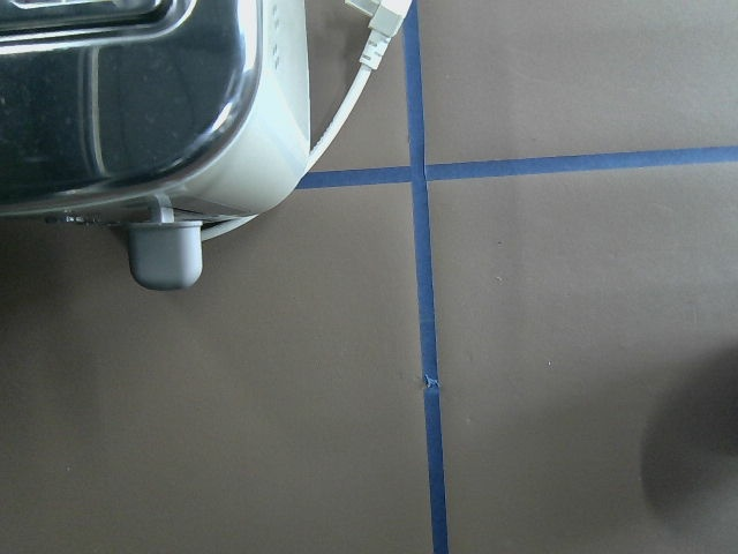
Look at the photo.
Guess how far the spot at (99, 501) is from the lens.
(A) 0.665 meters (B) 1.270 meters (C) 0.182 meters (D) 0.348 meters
D
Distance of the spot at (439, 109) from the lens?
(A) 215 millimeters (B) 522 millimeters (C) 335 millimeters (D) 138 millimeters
C
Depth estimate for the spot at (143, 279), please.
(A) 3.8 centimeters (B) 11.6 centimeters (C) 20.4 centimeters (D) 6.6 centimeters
C
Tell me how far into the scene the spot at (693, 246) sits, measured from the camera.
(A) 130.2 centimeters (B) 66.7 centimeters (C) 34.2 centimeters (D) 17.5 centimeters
C
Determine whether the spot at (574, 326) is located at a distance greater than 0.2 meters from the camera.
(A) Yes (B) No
A
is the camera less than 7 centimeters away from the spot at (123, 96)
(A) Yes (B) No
B
